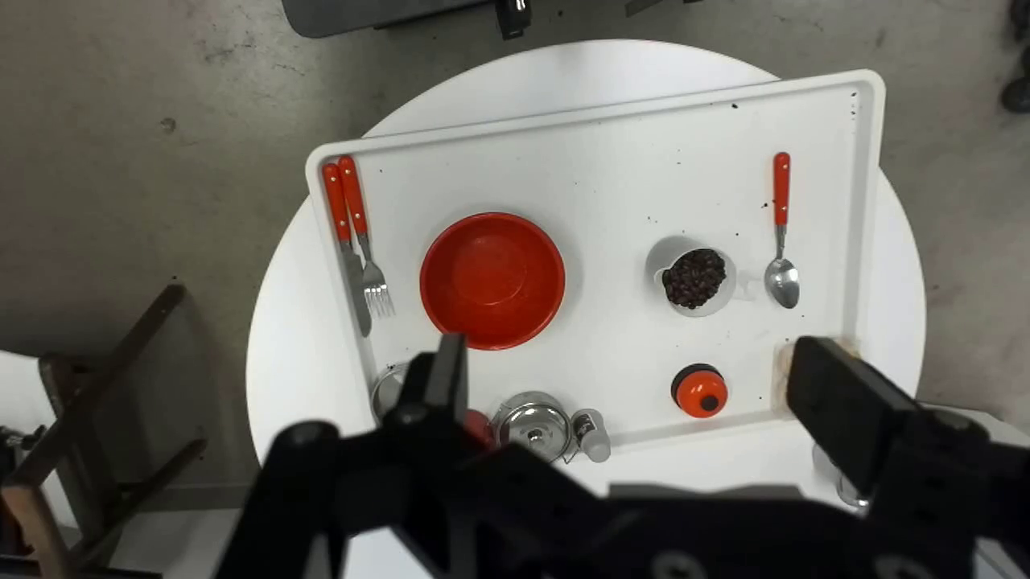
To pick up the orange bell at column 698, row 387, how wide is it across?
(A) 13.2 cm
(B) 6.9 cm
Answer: B
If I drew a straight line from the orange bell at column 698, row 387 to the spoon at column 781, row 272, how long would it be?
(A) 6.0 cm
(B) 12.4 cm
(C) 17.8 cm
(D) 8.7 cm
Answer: C
